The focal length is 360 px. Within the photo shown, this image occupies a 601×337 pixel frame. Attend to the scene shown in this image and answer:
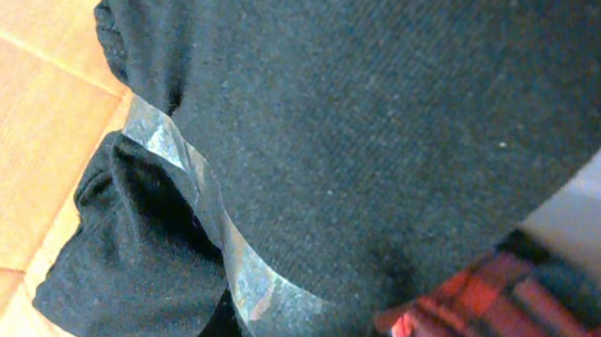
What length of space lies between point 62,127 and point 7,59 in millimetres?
142

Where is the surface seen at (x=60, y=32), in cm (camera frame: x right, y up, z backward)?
(-43.8, 24.8, -63.8)

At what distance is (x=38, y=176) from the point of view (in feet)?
2.191

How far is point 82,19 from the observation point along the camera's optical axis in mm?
657

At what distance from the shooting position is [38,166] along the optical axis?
0.664 m

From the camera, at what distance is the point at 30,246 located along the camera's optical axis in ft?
2.245

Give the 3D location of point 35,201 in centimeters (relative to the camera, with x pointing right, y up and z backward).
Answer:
(-50.3, -6.3, -67.4)

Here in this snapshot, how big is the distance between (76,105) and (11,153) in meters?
0.137

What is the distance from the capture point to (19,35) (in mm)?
597

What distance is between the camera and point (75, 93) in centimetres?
67.8

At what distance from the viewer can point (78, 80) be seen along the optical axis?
67.6cm

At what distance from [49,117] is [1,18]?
17.6 cm

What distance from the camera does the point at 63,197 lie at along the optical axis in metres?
0.706

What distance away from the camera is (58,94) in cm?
65.8

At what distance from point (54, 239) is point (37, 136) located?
194 mm

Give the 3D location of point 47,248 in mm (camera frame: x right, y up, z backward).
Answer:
(-479, -151, -674)
